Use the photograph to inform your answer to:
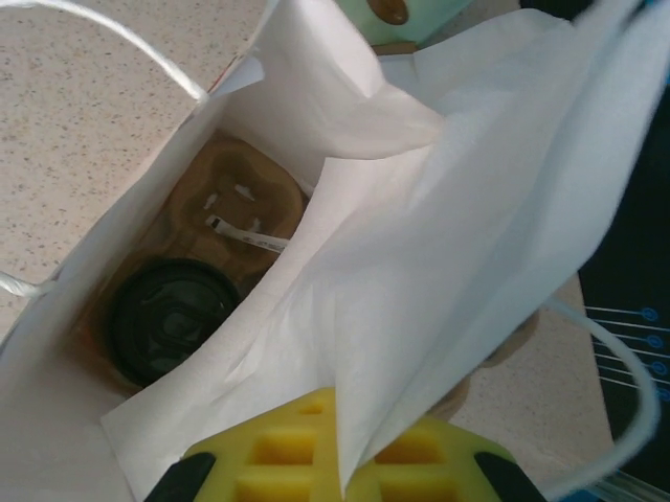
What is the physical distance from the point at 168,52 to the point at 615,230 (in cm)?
56.2

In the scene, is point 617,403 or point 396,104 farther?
point 617,403

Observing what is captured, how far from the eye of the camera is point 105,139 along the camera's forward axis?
36.0 centimetres

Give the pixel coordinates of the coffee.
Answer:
[173, 319]

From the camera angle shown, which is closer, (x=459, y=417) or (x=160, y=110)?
(x=160, y=110)

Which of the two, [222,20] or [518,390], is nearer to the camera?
[222,20]

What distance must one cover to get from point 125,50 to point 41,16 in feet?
0.212

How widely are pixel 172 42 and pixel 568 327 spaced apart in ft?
1.997

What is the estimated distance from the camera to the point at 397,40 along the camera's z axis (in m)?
0.403

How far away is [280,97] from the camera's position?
23.1cm

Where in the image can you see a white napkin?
(450,241)

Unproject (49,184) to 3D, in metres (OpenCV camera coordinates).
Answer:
(-0.243, -0.060, 0.344)

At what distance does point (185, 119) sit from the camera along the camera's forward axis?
5.41 inches

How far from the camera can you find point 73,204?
1.149ft

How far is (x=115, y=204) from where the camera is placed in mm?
126

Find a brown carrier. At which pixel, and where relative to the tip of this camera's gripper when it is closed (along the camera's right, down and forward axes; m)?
(236, 192), offset (-0.099, -0.095, 0.305)

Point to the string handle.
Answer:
(155, 54)

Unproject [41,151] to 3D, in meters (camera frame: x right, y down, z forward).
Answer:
(-0.249, -0.088, 0.341)

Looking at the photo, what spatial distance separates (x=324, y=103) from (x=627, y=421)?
0.656 meters

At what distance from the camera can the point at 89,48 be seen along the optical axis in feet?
1.165

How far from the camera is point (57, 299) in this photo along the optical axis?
5.70 inches
